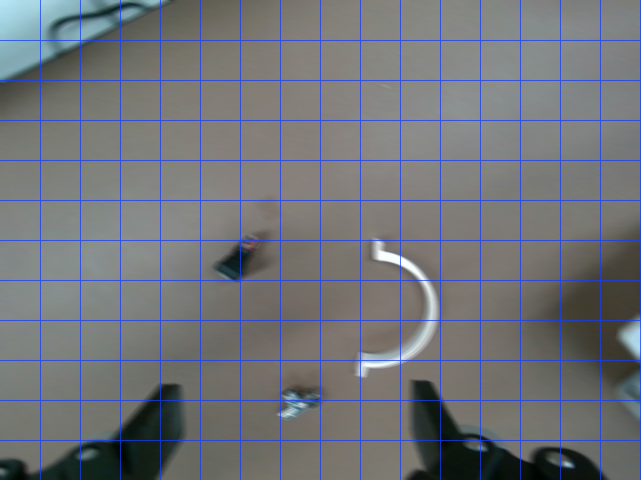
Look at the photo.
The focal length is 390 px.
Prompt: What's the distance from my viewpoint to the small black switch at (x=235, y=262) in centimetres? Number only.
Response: 49.7

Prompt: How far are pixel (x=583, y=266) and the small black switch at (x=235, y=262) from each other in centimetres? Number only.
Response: 45.9

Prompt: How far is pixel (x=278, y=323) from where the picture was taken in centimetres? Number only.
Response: 54.6

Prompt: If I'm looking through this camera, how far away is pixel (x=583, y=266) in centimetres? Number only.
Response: 51.4

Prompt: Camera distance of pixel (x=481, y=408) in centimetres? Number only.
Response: 55.8

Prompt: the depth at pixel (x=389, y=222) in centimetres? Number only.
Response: 51.4

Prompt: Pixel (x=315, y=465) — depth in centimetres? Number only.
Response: 58.6

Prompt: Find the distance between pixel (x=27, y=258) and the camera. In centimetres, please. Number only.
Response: 54.4

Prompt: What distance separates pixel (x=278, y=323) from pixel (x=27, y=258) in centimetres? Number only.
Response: 36.8

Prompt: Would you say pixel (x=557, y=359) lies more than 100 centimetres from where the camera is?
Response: no

